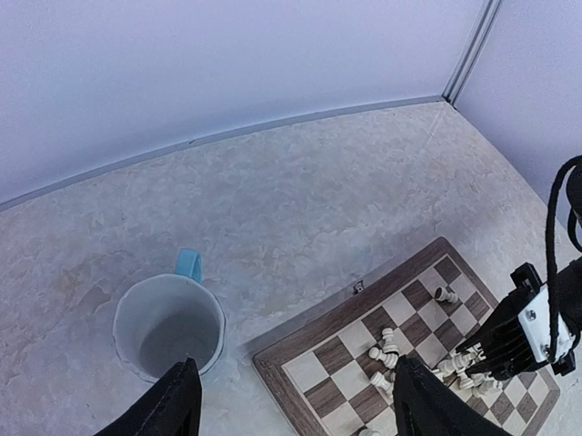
How far is the pawn at x=443, y=295 beyond where the jaws currently end, along the gripper axis? [centimeters]
Around 19.4 centimeters forward.
State the lateral offset of the pawn at x=443, y=295 with respect to the gripper tips. [centimeters]
My estimate is 17.0 centimeters to the right.
